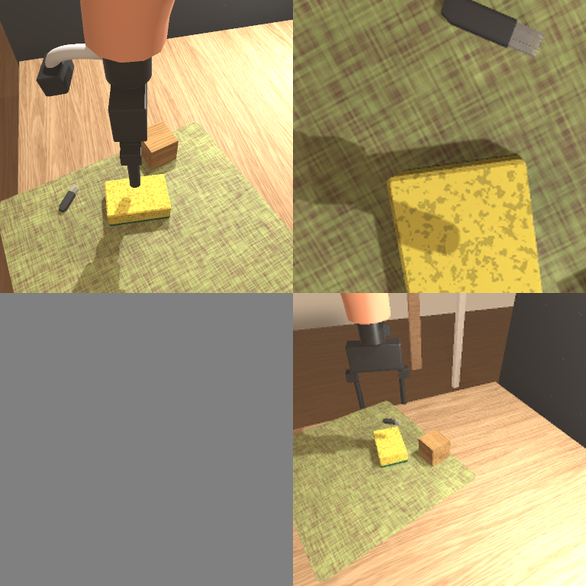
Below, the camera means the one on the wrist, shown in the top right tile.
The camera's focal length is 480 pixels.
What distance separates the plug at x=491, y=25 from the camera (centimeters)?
That's 24.8 cm.
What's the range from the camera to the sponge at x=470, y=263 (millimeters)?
About 230 mm from the camera.
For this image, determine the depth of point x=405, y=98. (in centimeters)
It's roughly 26.8 cm from the lens.
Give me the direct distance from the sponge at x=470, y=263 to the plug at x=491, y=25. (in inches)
Estimated: 4.7 in.
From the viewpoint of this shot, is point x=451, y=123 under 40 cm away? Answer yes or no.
Yes
